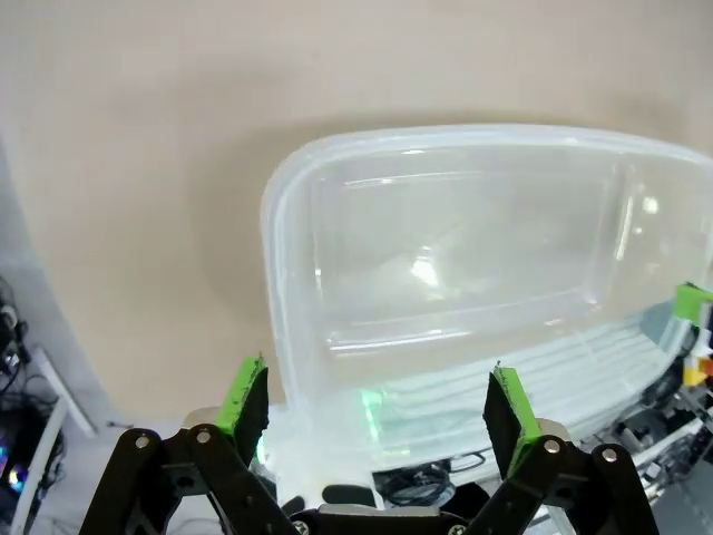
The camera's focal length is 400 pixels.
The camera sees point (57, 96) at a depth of 0.191 m.
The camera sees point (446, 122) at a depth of 0.285 m.
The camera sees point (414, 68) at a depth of 0.262 m.
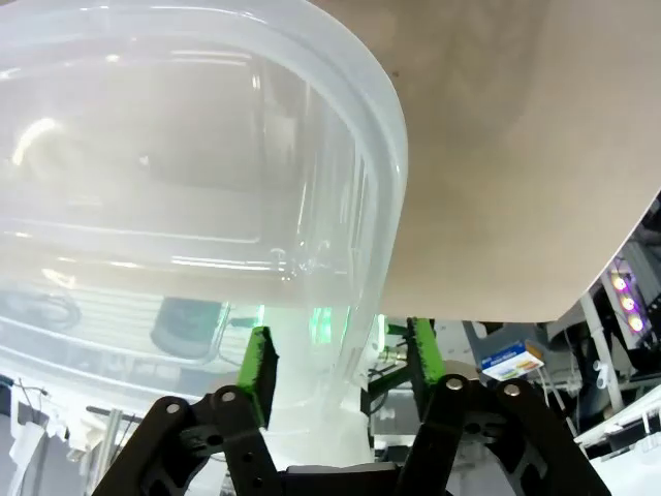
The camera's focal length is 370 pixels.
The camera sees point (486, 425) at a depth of 0.094 m.
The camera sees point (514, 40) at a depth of 0.127 m.
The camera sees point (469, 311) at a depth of 0.272 m.
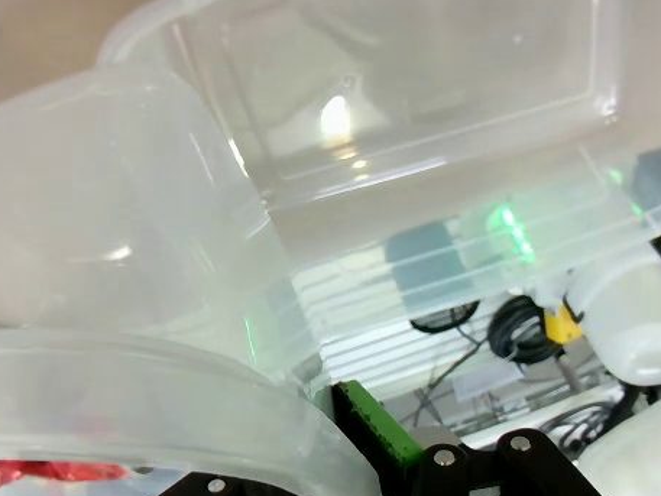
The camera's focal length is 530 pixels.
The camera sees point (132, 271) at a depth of 0.318 m.
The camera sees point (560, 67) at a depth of 0.319 m.
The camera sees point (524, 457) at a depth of 0.101 m.
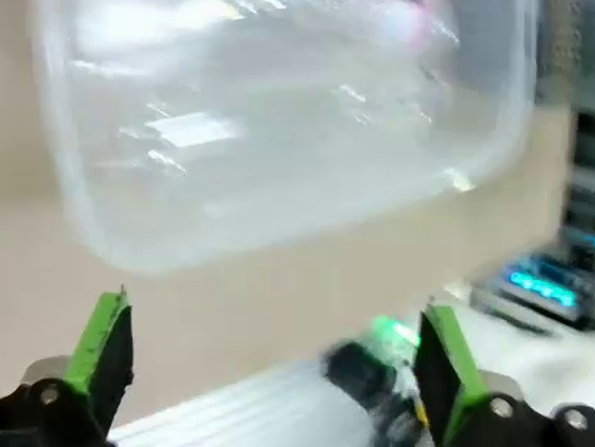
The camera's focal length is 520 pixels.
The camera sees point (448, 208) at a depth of 0.746 m.
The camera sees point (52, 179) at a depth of 0.401 m.
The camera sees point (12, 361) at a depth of 0.401 m.
